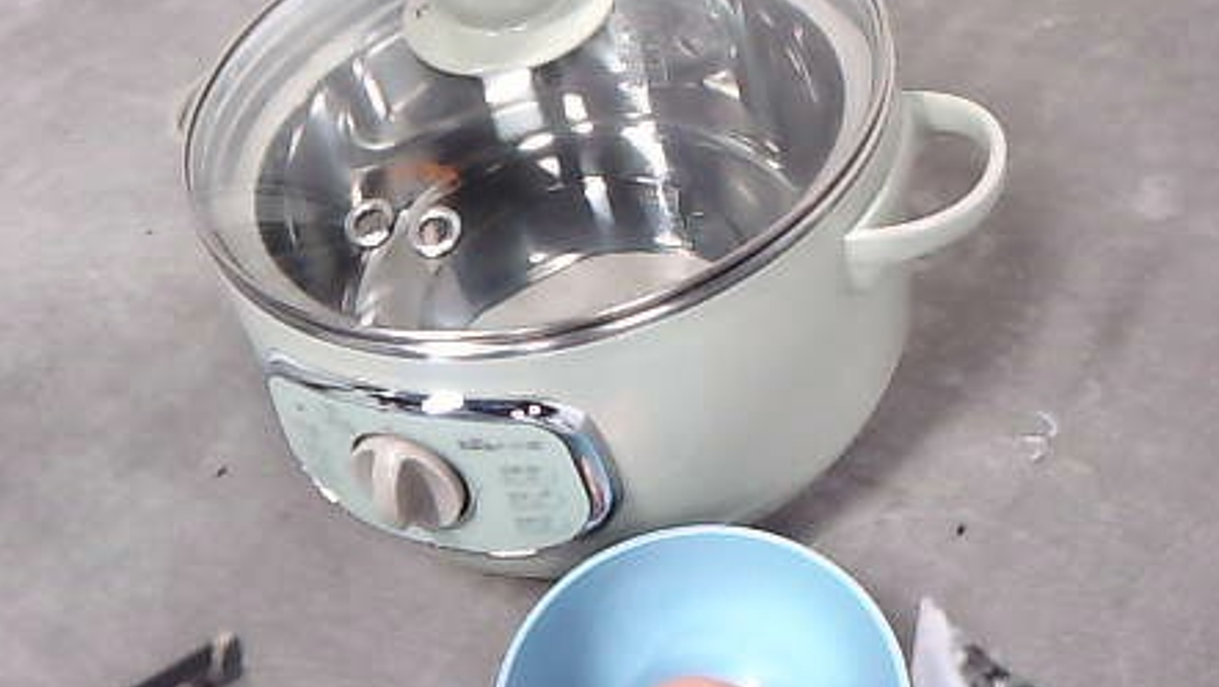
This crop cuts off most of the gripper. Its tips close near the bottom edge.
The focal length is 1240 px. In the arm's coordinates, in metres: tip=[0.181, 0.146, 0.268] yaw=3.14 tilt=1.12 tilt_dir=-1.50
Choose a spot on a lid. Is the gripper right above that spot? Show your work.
Lid: at (561, 103)
Going straight down, the gripper lands: below the image
Offset right in the image ≈ -0.037 m
Offset up in the image ≈ 0.364 m
Image right, in the arm's axes = (cos(yaw), sin(yaw)) = (cos(3.14), sin(3.14)) = (-1.000, 0.002)
Image up, in the arm's axes = (-sin(yaw), cos(yaw)) = (-0.002, -1.000)
Move = offset right * image right + offset up * image up = -0.037 * (-1.000, 0.002) + 0.364 * (-0.002, -1.000) = (0.036, -0.364) m
Goal = tip + move = (0.181, 0.146) + (0.036, -0.364) = (0.217, -0.218) m
Distance to move = sqrt(0.036^2 + (-0.364)^2) = 0.366 m
Lined up (within 0.02 m)? 0.366 >= 0.02, so no
